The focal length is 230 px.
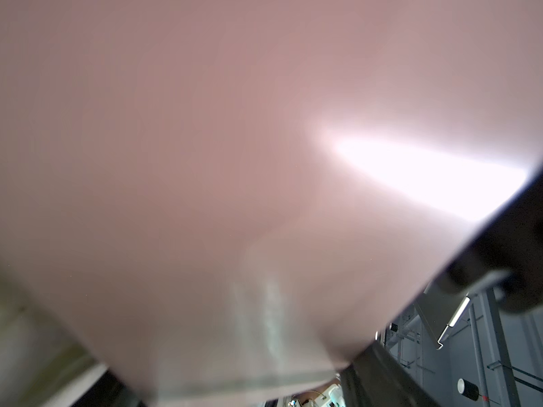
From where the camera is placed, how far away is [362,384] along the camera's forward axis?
8.2cm

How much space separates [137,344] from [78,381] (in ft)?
0.072

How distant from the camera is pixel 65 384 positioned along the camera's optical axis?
2.32 inches

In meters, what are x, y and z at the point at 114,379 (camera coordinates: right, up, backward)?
(-0.048, -0.050, -0.067)

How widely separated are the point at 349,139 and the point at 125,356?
0.262ft

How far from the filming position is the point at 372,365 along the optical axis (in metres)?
0.080

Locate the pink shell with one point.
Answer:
(213, 176)

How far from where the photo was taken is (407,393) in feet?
0.224

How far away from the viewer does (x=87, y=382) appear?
0.215ft

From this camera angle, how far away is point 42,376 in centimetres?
5.3

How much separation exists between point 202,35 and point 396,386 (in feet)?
0.310

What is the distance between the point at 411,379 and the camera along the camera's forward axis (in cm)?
7.4

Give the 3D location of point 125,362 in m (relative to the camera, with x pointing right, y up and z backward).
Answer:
(-0.043, -0.044, -0.065)

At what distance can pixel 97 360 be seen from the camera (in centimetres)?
6.6

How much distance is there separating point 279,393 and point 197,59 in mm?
117
